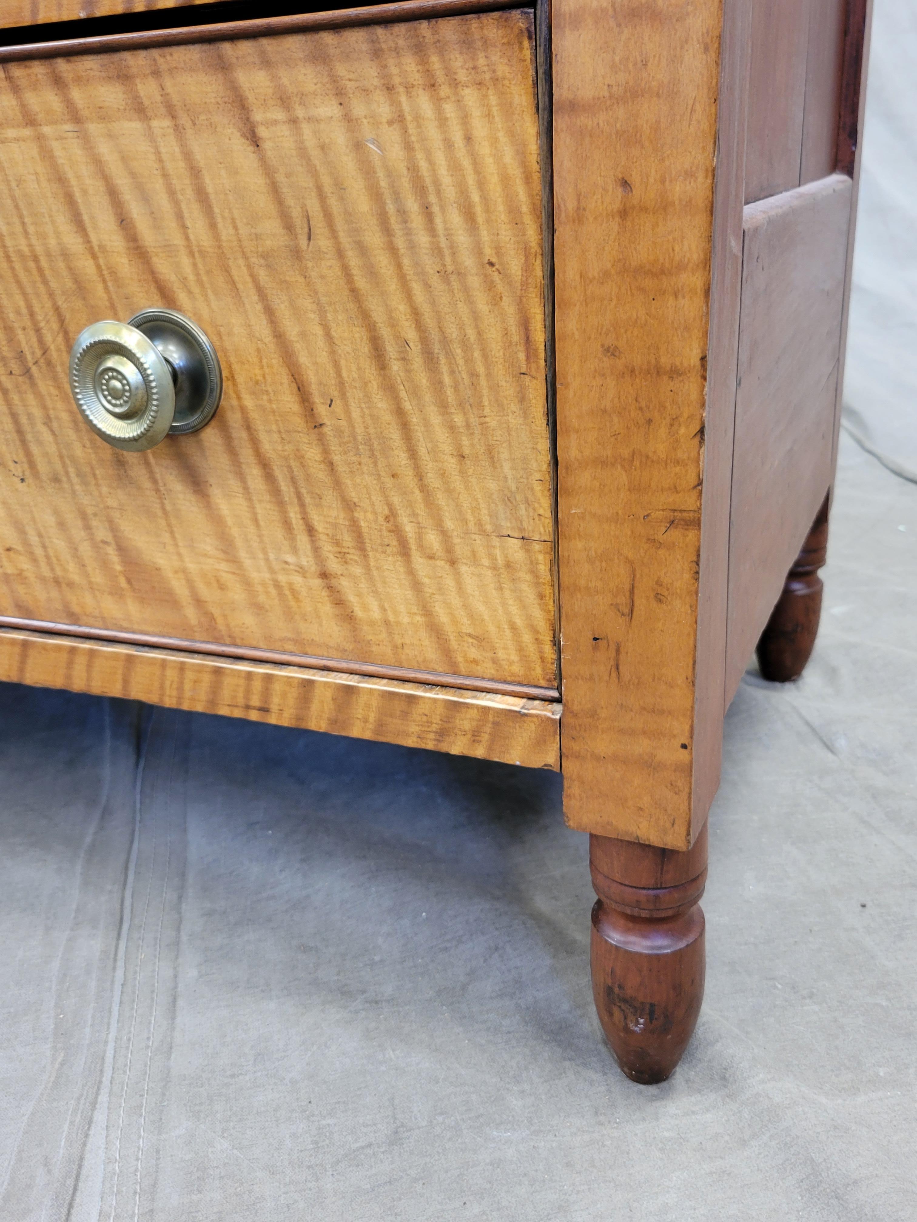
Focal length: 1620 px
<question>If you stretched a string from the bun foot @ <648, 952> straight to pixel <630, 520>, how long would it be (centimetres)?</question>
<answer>Roughly 21.3 centimetres.</answer>
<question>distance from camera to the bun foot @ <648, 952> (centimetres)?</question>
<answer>Roughly 74.9 centimetres.</answer>
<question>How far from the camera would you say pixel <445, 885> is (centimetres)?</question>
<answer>Roughly 92.3 centimetres.</answer>
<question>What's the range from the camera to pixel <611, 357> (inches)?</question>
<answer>Roughly 25.3 inches.</answer>
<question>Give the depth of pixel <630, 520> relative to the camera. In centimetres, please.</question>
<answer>Roughly 66.3 centimetres.</answer>
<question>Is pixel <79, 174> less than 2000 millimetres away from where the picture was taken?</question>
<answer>Yes.</answer>
